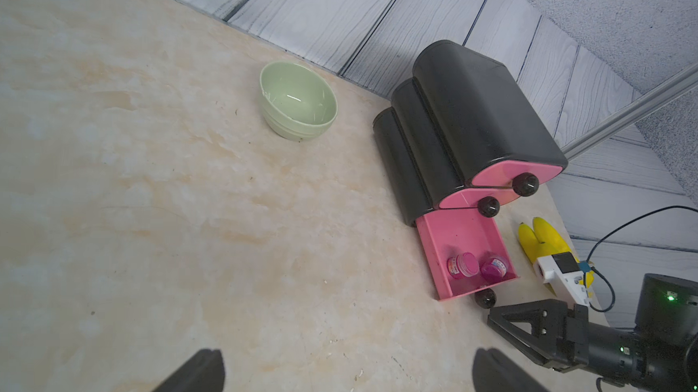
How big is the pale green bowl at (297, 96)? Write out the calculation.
Physical size: about 11.0 cm
Opposite edges: (296, 64), (301, 140)
Size in pixels = sqrt((301 - 296)^2 + (140 - 64)^2) = 76 px
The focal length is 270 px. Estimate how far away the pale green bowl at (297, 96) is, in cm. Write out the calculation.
Distance = focal length * physical size / size in pixels = 270 * 11.0 / 76 = 39.1 cm
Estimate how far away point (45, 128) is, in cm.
26.8
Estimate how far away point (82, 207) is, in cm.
25.3
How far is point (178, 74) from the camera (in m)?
0.366
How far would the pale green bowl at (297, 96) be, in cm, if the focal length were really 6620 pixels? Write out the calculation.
Distance = focal length * physical size / size in pixels = 6620 * 11.0 / 76 = 958.2 cm
